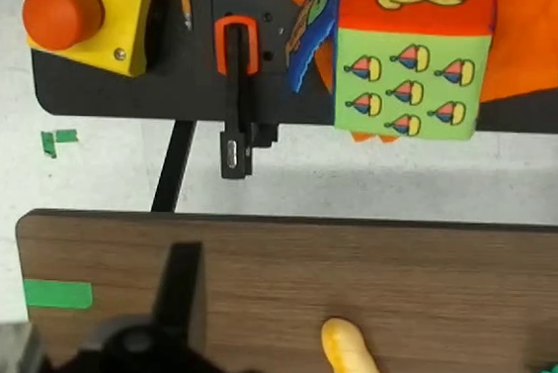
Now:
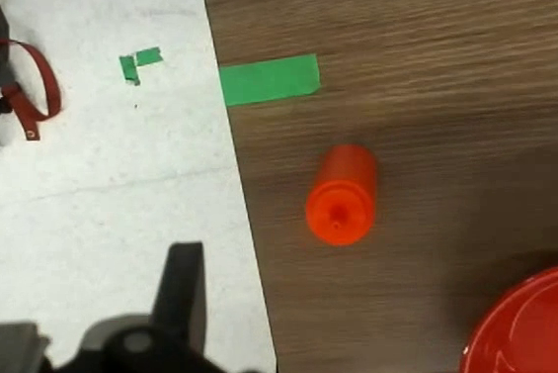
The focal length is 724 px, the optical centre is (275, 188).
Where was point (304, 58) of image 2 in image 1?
[82, 284]
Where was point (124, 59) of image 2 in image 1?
[45, 135]
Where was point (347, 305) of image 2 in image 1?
out of view
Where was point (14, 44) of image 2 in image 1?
out of view
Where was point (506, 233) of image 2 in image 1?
out of view
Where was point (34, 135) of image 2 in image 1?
out of view
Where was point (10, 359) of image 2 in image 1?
on the gripper
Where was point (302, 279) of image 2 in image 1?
out of view
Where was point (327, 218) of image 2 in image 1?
out of view
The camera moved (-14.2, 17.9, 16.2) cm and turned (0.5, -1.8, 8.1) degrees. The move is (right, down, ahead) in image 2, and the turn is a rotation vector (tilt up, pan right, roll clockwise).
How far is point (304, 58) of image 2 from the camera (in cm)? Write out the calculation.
Match in image 1: (82, 284)
Lens distortion: small
Corrected for the turn = (82, 284) rotated by (-0.5, 1.8, -8.1) degrees = (122, 314)
Disparity in y = 314 - 58 = 256 px
Pixels from centre = 314 - 188 = 126 px
Depth = (focal length * move down - pixels from centre * move ahead) / disparity = (724 * 17.9 - 126 * 16.2) / 256 = (12959.6 - 2041.2) / 256 = 10918.4 / 256 = 42.6 cm
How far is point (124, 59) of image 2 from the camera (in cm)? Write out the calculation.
Match in image 1: (45, 135)
Lens distortion: small
Corrected for the turn = (45, 135) rotated by (-0.5, 1.8, -8.1) degrees = (65, 173)
Disparity in y = 173 - 59 = 114 px
Pixels from centre = 173 - 188 = -15 px
Depth = (focal length * move down - pixels from centre * move ahead) / disparity = (724 * 17.9 - (-15) * 16.2) / 114 = (12959.6 - (-243)) / 114 = 13202.6 / 114 = 115.8 cm
